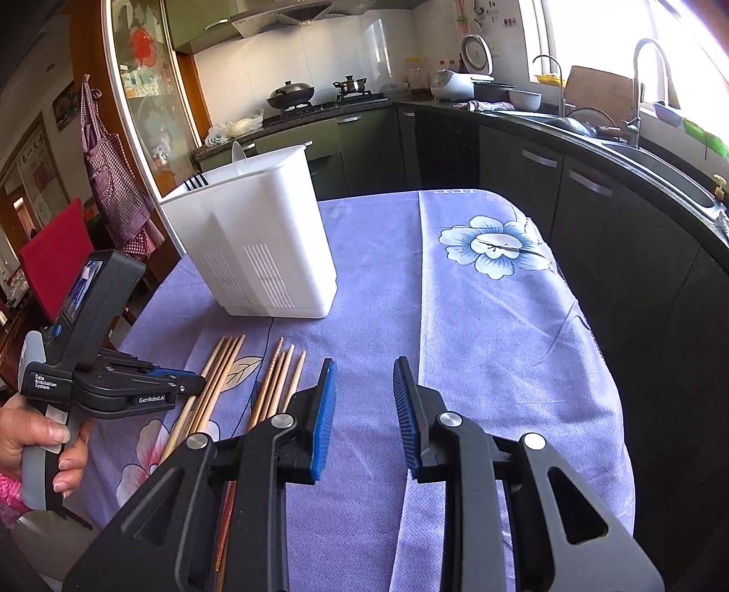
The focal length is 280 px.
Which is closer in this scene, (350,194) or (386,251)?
(386,251)

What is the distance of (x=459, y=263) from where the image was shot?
1.006 ft

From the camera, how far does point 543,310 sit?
0.23 meters

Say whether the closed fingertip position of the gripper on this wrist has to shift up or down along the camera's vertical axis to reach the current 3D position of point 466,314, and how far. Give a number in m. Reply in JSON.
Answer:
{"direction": "up", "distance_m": 0.024}

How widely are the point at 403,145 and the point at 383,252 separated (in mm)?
1572

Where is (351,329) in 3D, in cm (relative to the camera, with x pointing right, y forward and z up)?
(-1.0, 26.3, -2.7)

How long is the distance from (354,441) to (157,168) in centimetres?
147.5

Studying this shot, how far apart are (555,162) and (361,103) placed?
135.2 centimetres

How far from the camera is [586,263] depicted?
1.745 ft

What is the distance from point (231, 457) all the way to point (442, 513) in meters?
0.14

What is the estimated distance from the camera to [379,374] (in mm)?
223

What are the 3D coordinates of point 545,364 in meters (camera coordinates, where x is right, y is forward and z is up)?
(0.154, 0.196, -0.054)

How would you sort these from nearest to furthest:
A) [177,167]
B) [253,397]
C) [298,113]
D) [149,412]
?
[149,412], [253,397], [177,167], [298,113]

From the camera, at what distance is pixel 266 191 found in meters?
0.18

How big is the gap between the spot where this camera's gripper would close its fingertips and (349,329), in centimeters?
13.5

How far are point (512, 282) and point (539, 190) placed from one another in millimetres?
567

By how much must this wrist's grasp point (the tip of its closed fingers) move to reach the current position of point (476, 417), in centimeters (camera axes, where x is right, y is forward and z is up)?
(8.2, 5.1, -4.9)

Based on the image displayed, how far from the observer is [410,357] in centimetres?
23.0

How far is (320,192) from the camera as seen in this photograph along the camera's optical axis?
5.690 feet

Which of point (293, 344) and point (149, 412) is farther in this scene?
point (293, 344)

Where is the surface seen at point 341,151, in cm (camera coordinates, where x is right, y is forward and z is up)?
(-12.4, 147.2, 86.7)

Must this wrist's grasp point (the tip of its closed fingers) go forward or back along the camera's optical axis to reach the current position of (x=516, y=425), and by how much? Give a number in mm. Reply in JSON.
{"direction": "forward", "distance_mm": 38}

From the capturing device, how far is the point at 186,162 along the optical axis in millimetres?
1281

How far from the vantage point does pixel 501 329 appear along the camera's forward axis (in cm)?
23.1

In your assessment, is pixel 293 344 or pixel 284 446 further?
pixel 293 344

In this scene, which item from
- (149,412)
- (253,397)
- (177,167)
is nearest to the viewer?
(149,412)

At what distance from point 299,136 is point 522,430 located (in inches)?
64.69
